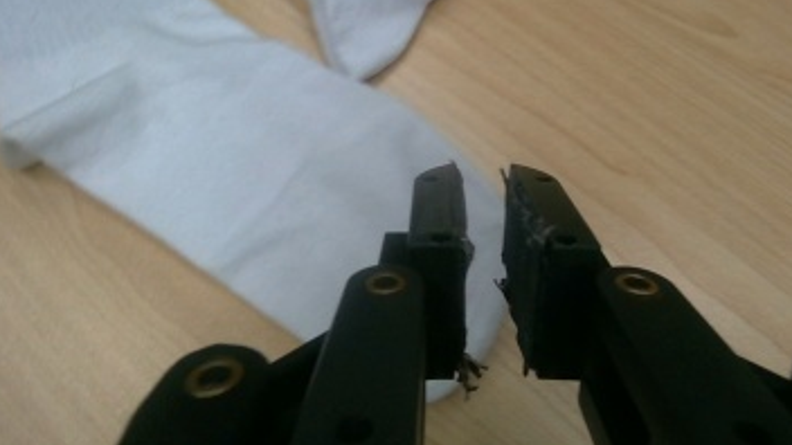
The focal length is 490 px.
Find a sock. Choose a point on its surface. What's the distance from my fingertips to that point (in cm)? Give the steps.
Where the fingertips would meet: pixel (472, 214), depth ~ 11.2 cm
Sock: pixel (253, 156), depth ~ 16.9 cm
Forward = object depth - fingertip depth = 16.9 - 11.2 = 5.7 cm
Right of the fingertips ~ -7.1 cm
Down from the fingertips ~ -1.7 cm
Total distance = sqrt(forward**2 + right**2 + down**2) = sqrt(5.7**2 + (-7.1)**2 + (-1.7)**2) = 9.3 cm
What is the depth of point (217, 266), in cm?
15.4
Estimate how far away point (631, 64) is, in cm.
20.4
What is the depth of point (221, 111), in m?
0.17
